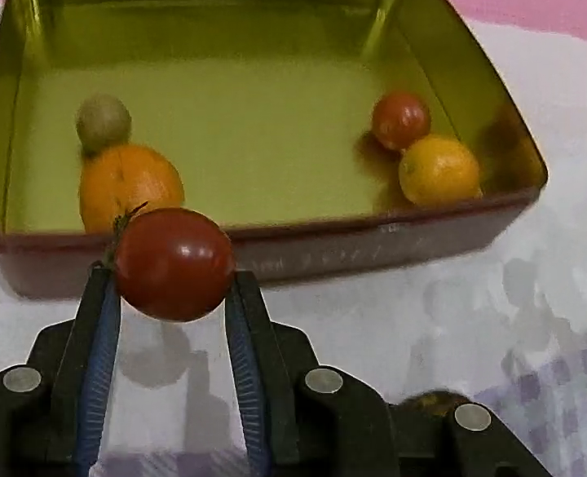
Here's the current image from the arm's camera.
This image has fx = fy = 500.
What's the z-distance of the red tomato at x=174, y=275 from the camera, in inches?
Depth: 4.3 in.
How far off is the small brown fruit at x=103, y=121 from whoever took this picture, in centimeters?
19.5 cm, roughly.
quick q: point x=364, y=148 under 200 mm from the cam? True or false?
false
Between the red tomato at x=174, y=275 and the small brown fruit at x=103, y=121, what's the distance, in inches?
Around 4.6 in, point to point.
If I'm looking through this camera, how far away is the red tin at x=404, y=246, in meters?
0.208 m from the camera.
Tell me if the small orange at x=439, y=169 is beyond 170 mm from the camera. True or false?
true
